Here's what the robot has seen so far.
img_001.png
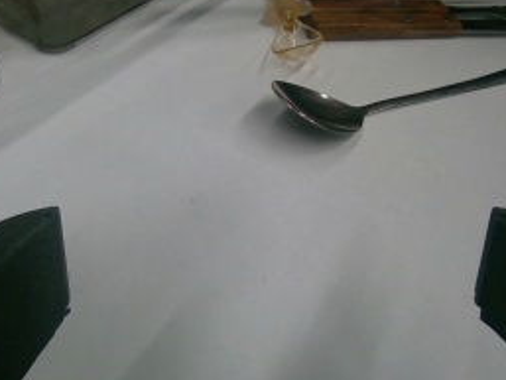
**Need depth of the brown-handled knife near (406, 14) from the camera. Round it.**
Roughly 26 centimetres.

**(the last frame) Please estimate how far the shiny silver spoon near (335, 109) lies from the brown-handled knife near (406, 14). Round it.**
Roughly 11 centimetres in a straight line.

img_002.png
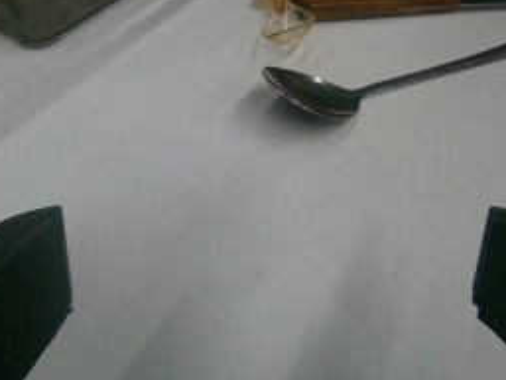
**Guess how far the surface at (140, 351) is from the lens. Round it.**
That's 12 centimetres.

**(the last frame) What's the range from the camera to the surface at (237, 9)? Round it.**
I'd say 23 centimetres.

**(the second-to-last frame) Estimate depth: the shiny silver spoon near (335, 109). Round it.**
Looks like 20 centimetres.

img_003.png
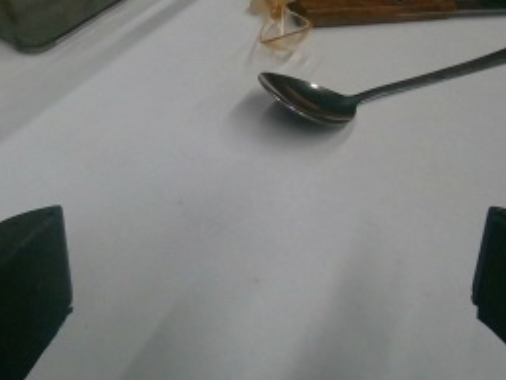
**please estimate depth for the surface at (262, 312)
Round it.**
Roughly 13 centimetres.

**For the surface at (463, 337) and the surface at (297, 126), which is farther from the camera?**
The surface at (297, 126) is further away.

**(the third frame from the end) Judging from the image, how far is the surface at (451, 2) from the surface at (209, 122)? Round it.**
It comes to 21 centimetres.

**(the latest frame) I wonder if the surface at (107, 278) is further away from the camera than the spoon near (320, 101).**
No

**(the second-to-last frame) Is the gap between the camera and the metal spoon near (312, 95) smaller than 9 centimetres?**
No

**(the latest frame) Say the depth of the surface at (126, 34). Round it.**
Looks like 21 centimetres.

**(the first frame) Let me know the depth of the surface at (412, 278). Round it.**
The camera is 15 centimetres from the surface at (412, 278).

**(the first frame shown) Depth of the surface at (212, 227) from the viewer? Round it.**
The depth is 16 centimetres.

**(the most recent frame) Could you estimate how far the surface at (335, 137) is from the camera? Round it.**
I'd estimate 19 centimetres.

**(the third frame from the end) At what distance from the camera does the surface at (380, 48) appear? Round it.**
I'd say 25 centimetres.

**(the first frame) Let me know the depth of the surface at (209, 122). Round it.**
About 19 centimetres.

